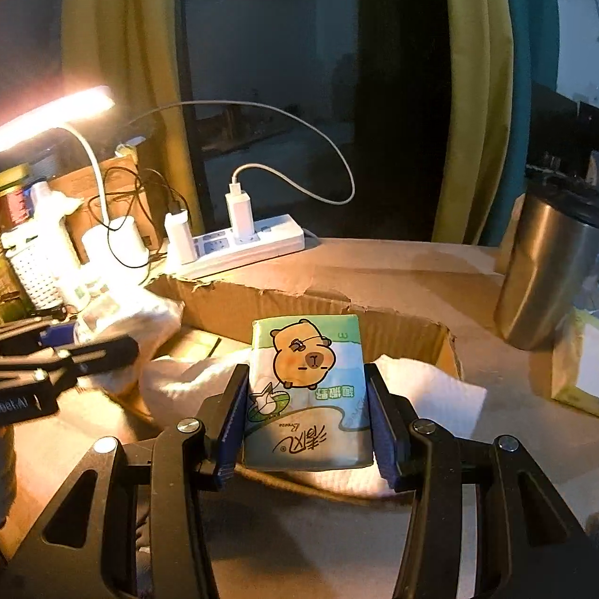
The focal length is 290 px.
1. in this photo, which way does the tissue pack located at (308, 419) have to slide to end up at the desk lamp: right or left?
left
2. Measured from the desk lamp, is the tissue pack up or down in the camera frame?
down
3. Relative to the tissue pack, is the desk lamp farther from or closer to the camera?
farther
